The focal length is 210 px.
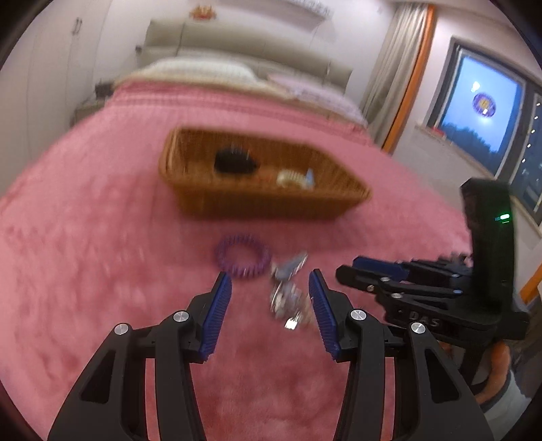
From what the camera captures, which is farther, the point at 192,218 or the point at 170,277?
the point at 192,218

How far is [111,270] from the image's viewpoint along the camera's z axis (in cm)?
14.2

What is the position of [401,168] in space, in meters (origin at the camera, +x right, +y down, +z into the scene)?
(0.741, -0.319, 0.990)

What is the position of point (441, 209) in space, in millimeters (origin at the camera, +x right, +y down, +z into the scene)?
(740, -67, 680)

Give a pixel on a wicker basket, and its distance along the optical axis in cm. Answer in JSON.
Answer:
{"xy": [271, 200], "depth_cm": 22.5}

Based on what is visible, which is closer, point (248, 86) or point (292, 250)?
point (292, 250)

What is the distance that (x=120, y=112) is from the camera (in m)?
0.494

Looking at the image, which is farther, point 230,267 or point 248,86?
point 248,86

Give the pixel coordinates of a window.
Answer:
[484,105]

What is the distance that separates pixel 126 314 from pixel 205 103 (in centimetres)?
91.2

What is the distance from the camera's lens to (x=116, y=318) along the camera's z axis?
115 millimetres

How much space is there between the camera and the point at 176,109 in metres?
0.624

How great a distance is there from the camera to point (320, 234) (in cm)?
27.2

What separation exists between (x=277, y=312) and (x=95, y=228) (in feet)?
0.674

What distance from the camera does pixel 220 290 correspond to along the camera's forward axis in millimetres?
98

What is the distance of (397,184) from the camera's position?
649 millimetres

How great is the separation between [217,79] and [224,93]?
0.317 feet

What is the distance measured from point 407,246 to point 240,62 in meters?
1.669

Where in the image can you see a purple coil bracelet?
(242,255)

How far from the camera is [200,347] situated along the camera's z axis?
0.209ft

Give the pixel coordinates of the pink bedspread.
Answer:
[85, 254]
